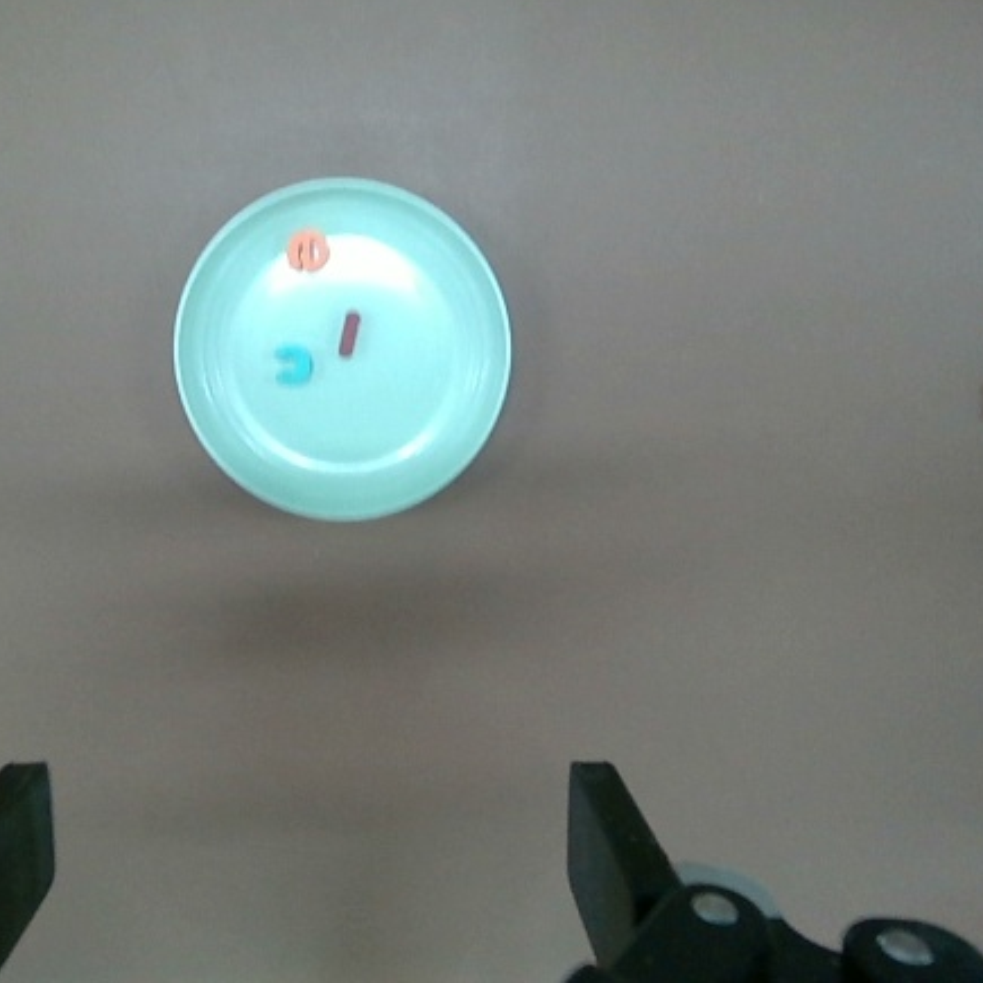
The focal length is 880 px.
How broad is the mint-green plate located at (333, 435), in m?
0.196 m
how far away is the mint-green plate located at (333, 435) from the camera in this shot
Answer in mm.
539 mm
